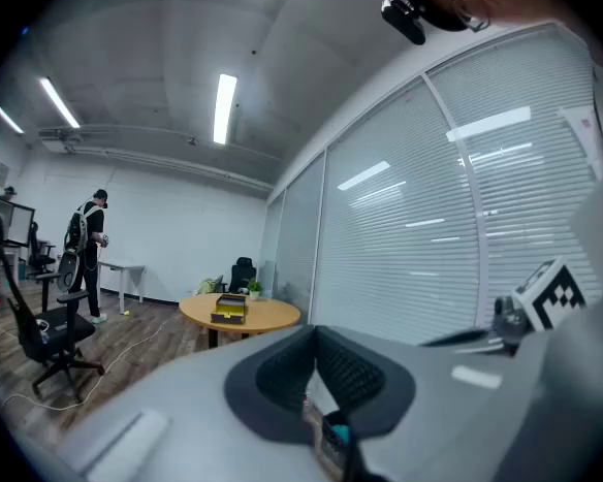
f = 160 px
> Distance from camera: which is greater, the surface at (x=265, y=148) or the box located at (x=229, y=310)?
surface at (x=265, y=148)
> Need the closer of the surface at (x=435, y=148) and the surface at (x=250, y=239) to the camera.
surface at (x=435, y=148)
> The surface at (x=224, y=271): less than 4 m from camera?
Yes.
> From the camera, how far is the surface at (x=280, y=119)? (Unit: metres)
2.44
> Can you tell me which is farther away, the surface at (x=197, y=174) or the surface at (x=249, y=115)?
surface at (x=197, y=174)
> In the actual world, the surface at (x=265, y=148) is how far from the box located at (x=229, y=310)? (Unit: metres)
3.42
